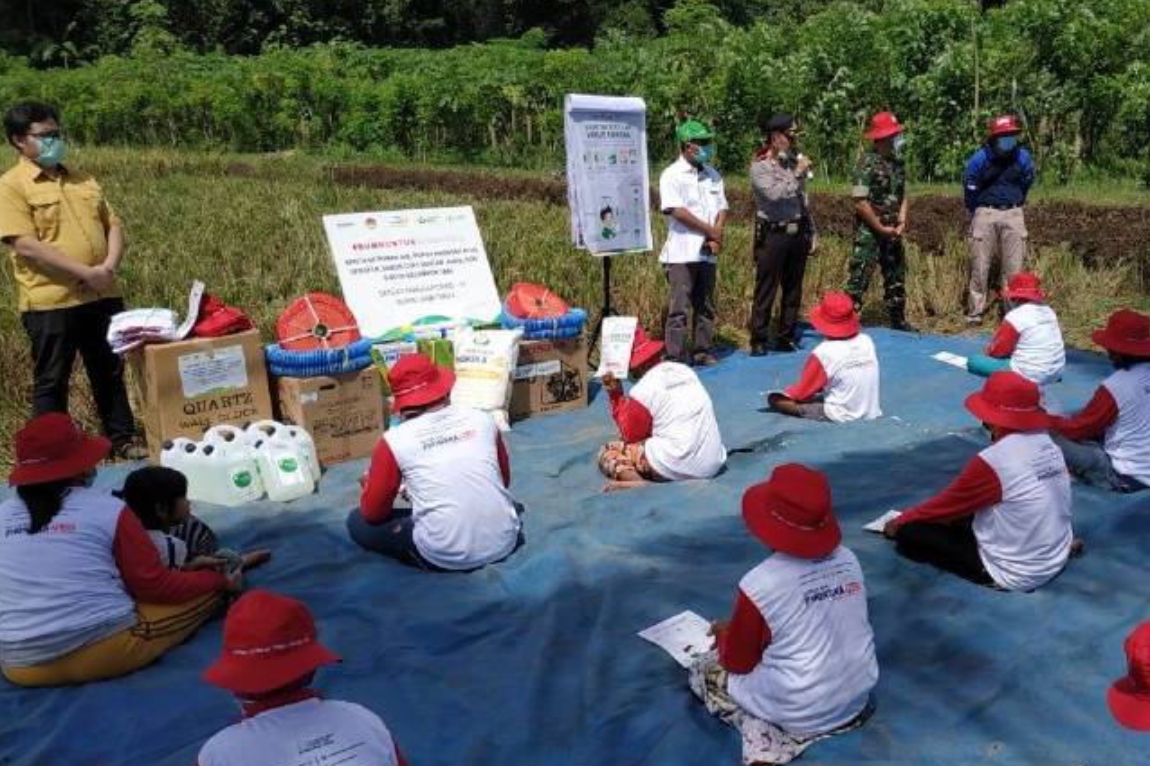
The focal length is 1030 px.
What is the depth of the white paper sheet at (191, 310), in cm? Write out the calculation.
Endpoints: (200, 280), (180, 340)
True size ≈ 36.7 cm
Size in the image = √((200 − 180)² + (340 − 280)²) = 63 px
Distance from the camera = focal length × true size / size in the image = 1030 × 36.7 / 63 = 600.0 cm
